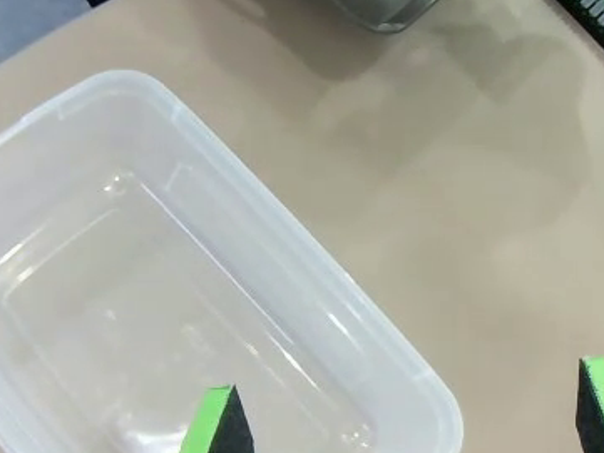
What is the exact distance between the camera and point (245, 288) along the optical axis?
44.9cm

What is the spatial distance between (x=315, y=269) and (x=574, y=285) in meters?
0.31

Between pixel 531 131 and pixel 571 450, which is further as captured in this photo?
pixel 531 131

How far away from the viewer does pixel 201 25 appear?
1.724ft

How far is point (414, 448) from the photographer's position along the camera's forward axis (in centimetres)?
37.7

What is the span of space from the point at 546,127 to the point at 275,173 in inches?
12.18

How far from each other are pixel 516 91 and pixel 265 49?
0.28 m

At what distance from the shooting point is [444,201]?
1.749 ft

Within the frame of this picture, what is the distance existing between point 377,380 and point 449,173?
9.14 inches

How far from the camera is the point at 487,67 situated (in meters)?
0.61

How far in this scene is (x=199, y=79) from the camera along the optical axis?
0.51 metres

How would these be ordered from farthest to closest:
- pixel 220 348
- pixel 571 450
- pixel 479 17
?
pixel 479 17 → pixel 571 450 → pixel 220 348

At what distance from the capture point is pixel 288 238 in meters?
0.37

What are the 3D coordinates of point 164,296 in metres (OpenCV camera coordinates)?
(-0.100, 0.051, 0.433)

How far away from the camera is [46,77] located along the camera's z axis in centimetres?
46.5

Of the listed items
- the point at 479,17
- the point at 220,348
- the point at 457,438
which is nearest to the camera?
the point at 457,438

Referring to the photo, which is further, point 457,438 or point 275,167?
point 275,167

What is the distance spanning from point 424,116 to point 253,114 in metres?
0.17

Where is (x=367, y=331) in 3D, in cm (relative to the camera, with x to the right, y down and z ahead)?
(3.9, 6.4, 36.3)

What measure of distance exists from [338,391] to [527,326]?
19.1 cm

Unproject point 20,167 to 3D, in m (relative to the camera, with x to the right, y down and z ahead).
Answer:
(-0.183, -0.037, 0.365)

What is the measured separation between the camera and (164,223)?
0.45 m

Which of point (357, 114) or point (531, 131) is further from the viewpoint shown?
point (531, 131)
